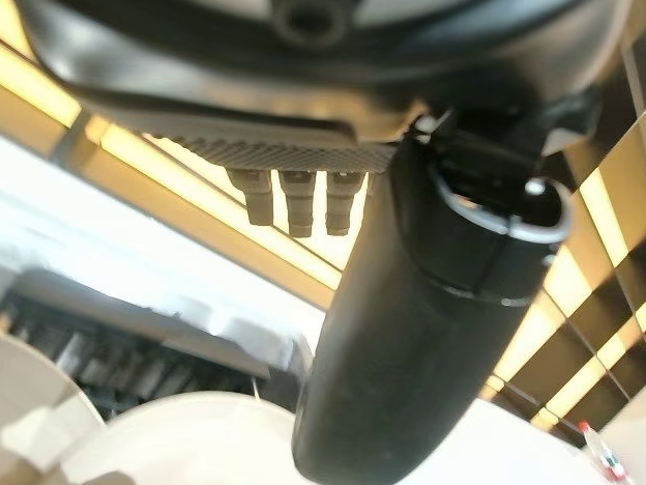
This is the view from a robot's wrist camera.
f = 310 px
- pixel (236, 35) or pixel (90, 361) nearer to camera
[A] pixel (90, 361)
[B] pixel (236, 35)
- B
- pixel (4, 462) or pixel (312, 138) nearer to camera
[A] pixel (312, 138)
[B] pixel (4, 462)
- A
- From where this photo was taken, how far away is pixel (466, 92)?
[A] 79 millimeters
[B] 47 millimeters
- B
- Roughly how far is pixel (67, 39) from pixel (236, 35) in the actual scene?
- 24 millimeters
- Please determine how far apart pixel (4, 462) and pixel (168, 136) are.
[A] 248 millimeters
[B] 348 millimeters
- A
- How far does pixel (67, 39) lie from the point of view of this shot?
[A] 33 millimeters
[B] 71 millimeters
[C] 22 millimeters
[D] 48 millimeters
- D
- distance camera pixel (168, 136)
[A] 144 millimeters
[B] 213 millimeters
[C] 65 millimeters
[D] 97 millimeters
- C
